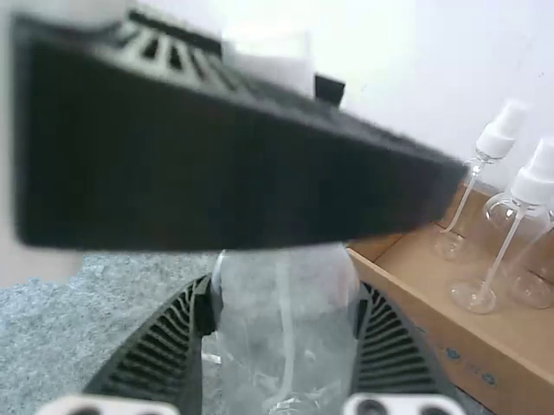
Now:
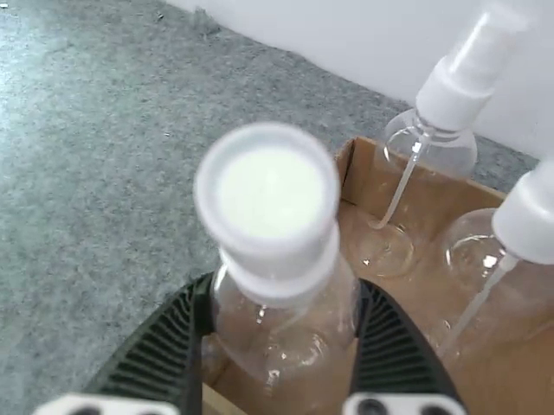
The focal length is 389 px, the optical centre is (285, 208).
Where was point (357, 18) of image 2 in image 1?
[440, 118]
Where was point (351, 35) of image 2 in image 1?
[435, 128]
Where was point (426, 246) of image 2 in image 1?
[478, 252]
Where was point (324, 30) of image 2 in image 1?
[416, 124]
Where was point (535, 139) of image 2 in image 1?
out of view
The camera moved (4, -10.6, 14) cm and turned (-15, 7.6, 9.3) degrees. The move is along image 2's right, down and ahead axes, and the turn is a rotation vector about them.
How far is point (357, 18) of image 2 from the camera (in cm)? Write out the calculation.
Same point in image 1: (440, 118)
Lens distortion: small
Without the rotation = (440, 118) rotated by (15, -7.6, -9.3) degrees = (370, -15)
Disparity in y = -15 − 18 = -33 px
Pixels from centre = -15 − 208 = -223 px
Depth = (focal length × move down − pixels from centre × move ahead) / disparity = (389 × (-10.6) − (-223) × 14) / (-33) = (-4123.4 − (-3122)) / (-33) = -1001.4 / (-33) = 30.3 cm
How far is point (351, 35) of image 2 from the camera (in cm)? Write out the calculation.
Same point in image 1: (435, 128)
Lens distortion: small
Without the rotation = (435, 128) rotated by (15, -7.6, -9.3) degrees = (366, -2)
Disparity in y = -2 − 35 = -37 px
Pixels from centre = -2 − 208 = -210 px
Depth = (focal length × move down − pixels from centre × move ahead) / disparity = (389 × (-10.6) − (-210) × 14) / (-37) = (-4123.4 − (-2940)) / (-37) = -1183.4 / (-37) = 32.0 cm
